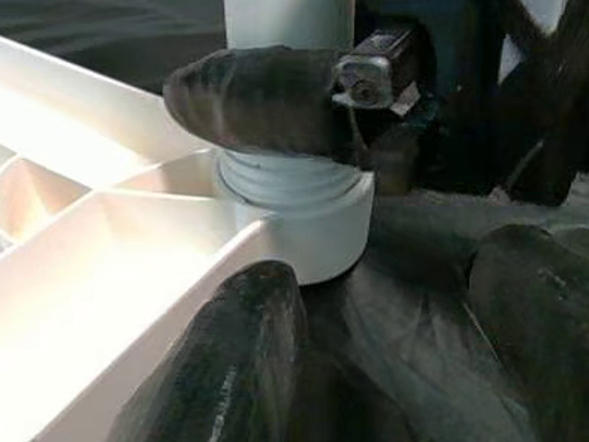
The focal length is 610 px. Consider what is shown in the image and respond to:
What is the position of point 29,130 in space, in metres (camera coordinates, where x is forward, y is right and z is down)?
(0.204, -0.087, -0.030)

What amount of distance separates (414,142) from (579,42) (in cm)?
3.6

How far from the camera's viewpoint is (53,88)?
21.1 centimetres

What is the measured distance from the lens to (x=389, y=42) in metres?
0.116

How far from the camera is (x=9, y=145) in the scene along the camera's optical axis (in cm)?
18.7

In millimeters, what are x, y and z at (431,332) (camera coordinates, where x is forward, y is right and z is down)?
(163, 37, 30)

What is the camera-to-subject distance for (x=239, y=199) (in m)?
0.158

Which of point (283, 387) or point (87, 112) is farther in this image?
point (87, 112)

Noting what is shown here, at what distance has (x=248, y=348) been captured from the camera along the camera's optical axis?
2.78 inches

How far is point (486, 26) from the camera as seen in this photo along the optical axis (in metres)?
0.111

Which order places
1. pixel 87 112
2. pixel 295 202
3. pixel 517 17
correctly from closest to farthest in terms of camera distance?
pixel 517 17, pixel 295 202, pixel 87 112

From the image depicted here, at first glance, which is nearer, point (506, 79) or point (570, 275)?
point (570, 275)

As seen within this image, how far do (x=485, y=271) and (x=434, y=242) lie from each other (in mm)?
95

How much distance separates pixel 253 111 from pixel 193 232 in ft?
0.140

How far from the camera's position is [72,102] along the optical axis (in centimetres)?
20.8

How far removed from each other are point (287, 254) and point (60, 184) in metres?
0.066

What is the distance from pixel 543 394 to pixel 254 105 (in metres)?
0.083

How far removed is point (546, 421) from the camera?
2.76 inches

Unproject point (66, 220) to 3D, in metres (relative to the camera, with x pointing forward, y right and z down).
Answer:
(0.145, -0.053, 0.000)

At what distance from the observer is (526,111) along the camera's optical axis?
0.365 ft

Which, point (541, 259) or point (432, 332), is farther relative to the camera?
point (432, 332)

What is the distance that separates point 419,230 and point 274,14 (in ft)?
0.295

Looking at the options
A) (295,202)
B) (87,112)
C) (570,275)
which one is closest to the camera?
(570,275)
